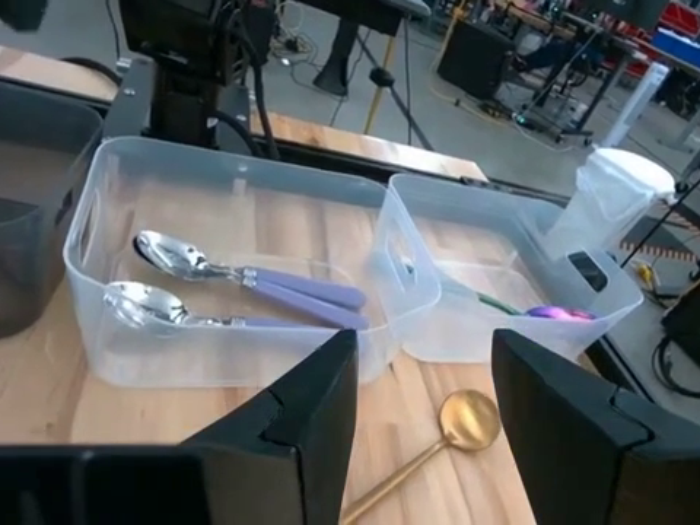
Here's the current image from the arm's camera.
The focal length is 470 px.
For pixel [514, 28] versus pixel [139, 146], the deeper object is pixel [514, 28].
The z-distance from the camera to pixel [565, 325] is 0.348 m.
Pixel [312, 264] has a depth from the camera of 0.391 m.
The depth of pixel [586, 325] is 0.355 m.
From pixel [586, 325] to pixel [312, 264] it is 0.224 m.
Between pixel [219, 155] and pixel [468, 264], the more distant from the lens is pixel [468, 264].
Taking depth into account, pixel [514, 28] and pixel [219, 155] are 4.723 m apart.
